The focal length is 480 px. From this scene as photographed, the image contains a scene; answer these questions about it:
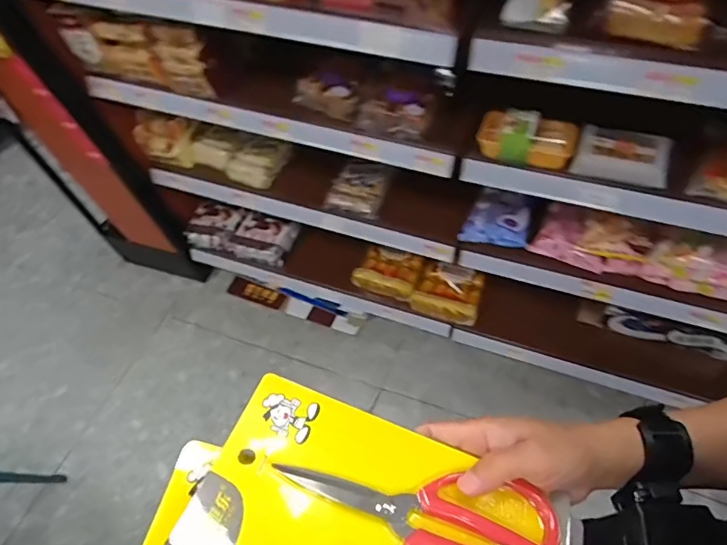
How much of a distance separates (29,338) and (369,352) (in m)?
1.160

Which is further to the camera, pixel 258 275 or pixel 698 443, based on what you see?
pixel 258 275

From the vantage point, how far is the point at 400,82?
1.033m

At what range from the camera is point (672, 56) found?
0.605 meters

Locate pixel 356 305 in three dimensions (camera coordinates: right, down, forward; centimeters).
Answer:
(-1.4, 10.4, 147.2)

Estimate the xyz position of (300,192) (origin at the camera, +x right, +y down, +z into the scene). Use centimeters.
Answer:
(-16.9, -22.0, 139.1)

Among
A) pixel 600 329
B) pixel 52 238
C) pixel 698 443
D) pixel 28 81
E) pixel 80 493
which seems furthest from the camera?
pixel 52 238

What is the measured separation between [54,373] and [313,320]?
848 millimetres

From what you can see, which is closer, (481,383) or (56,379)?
(481,383)

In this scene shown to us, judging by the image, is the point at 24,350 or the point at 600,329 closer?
the point at 600,329

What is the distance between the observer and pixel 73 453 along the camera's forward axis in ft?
4.819

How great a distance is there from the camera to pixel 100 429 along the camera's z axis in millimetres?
1507

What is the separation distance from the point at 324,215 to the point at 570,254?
0.599 metres

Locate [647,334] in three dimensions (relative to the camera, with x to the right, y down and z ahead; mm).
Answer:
(744, 163, 1190)

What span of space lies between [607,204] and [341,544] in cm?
76.8

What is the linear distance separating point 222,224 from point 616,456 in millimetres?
1459

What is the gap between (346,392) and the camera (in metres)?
1.441

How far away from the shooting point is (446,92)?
3.253 ft

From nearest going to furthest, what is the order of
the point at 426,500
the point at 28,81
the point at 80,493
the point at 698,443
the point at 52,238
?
the point at 426,500 → the point at 698,443 → the point at 28,81 → the point at 80,493 → the point at 52,238

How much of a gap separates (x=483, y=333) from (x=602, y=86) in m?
0.774

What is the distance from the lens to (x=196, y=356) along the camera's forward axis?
1580 millimetres

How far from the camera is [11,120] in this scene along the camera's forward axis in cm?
128.4

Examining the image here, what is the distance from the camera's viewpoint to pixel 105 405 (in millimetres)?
1551
